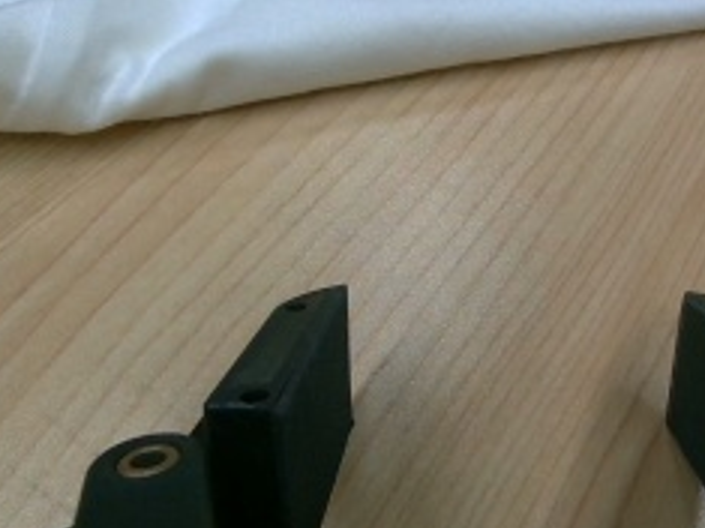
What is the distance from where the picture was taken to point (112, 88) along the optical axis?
0.147 metres

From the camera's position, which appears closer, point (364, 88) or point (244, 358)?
point (244, 358)

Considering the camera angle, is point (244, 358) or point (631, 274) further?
point (631, 274)

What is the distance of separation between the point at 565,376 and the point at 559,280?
19 mm

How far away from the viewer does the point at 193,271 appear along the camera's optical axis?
131 mm

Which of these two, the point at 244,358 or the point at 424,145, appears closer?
the point at 244,358

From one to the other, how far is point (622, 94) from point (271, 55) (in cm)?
7.9

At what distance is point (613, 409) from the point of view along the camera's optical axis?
10.3 centimetres

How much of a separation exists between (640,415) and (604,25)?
96mm

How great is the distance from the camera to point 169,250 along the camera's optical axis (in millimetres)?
134

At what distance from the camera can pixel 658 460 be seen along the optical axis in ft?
0.320

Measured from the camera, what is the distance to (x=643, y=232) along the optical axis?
12.1cm

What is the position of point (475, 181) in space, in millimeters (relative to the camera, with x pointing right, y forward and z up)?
(26, 133, 17)

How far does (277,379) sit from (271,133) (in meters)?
0.088

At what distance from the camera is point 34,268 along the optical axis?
0.136m

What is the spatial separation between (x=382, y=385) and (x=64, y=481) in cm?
5.3

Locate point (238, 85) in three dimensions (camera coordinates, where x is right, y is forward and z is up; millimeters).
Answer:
(-24, 149, 39)

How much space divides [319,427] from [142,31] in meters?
0.108

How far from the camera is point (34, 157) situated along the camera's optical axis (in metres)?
0.153

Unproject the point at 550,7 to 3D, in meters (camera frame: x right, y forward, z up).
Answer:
(0.048, 0.153, 0.062)

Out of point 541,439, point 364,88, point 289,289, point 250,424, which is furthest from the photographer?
point 364,88

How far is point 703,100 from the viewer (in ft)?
0.453

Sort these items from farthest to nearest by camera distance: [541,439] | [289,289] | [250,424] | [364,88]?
[364,88] > [289,289] > [541,439] > [250,424]
